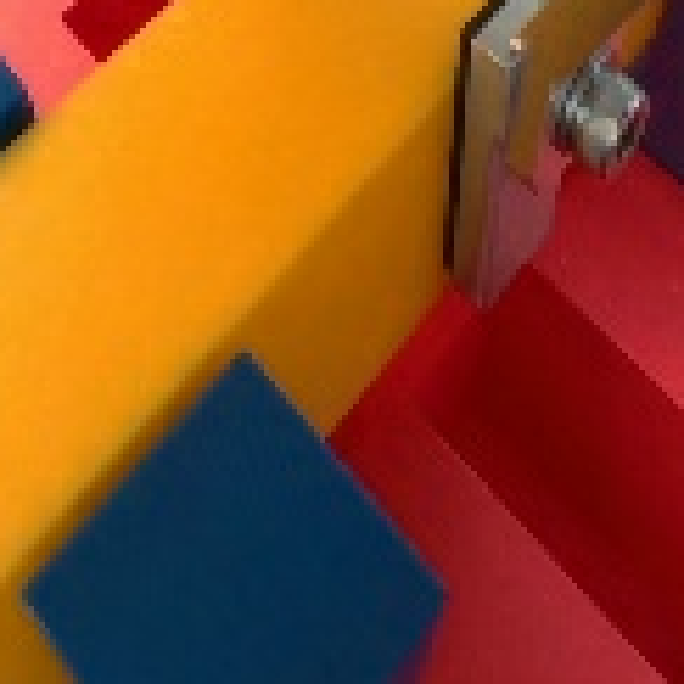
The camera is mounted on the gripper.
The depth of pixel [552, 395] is 0.184 m.
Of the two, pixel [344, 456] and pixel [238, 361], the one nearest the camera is pixel [238, 361].
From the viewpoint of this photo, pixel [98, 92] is 0.114 m away.
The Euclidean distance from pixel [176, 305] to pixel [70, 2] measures 0.120 m.
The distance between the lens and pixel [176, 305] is 0.098 m.
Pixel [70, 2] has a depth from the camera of 0.196 m.
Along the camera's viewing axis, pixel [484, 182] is 0.119 m out.
